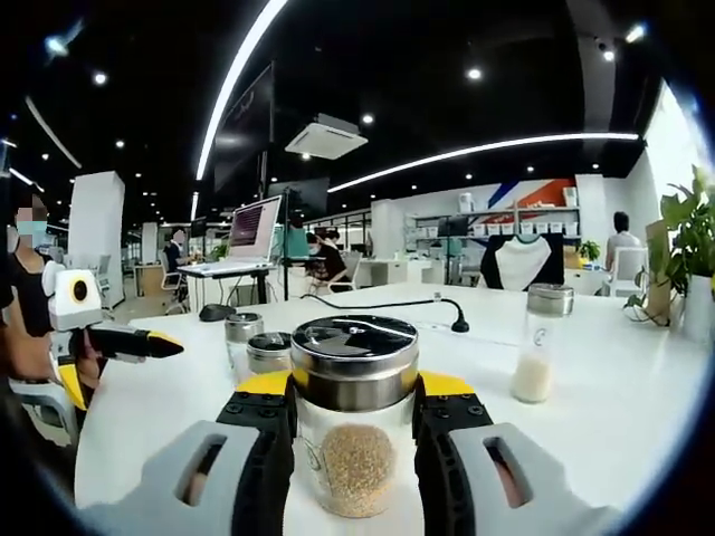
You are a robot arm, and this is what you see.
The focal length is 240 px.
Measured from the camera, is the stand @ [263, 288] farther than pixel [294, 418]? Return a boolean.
true
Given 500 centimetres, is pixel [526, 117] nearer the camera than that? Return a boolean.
true
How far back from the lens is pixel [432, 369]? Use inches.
11.1 inches
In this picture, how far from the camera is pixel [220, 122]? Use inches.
84.4 inches
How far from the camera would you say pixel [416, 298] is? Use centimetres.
77.2 centimetres
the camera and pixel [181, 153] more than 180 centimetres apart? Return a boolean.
true
